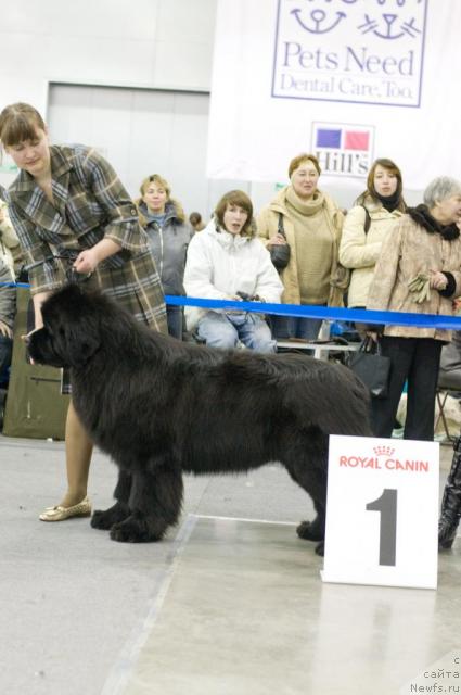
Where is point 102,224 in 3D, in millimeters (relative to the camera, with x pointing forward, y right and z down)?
(3426, -517, -498)

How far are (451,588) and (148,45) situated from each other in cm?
859

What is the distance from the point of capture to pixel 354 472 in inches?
115

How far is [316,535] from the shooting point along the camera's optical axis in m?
3.43

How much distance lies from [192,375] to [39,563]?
861 millimetres

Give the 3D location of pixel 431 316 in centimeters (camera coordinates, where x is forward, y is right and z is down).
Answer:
(439, 104, -16)

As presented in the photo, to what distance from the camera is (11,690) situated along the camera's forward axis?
1878 millimetres

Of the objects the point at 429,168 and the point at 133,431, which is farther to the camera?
the point at 429,168

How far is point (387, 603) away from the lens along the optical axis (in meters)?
2.70

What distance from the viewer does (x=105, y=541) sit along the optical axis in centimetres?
322

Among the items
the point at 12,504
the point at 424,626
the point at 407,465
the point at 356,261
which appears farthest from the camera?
the point at 356,261

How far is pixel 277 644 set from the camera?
7.38 ft

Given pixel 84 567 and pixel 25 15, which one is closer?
pixel 84 567

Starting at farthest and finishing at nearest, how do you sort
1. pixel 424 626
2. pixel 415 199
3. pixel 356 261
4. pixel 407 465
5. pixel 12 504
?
pixel 415 199
pixel 356 261
pixel 12 504
pixel 407 465
pixel 424 626

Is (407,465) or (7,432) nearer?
(407,465)

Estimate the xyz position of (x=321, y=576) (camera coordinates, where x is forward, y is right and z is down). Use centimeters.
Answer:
(291, 31, 78)

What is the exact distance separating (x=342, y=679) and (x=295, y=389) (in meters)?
1.23

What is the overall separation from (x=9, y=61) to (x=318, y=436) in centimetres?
846

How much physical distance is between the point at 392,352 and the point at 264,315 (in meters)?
1.43

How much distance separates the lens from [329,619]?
8.21 ft

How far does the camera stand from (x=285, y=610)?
255 cm

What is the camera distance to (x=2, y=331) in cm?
572

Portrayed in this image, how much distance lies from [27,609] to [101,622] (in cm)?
23
